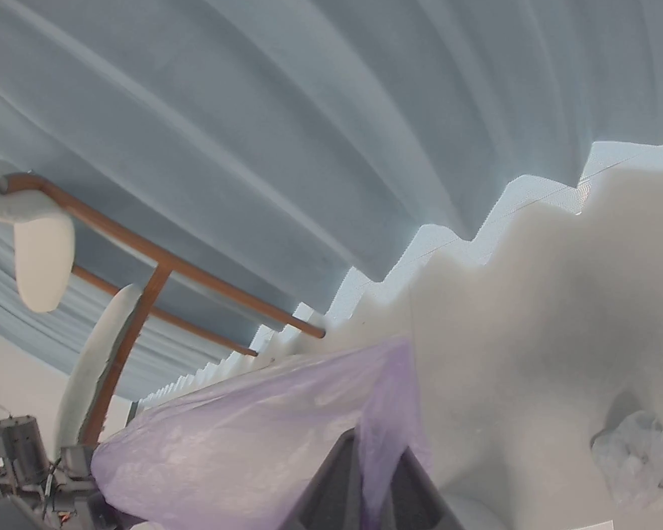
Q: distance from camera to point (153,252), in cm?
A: 45.0
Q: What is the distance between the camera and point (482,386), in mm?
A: 285
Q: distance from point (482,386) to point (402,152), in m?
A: 0.353
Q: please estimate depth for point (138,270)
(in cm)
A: 60.8
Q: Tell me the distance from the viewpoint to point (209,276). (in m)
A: 0.508
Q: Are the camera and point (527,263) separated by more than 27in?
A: No
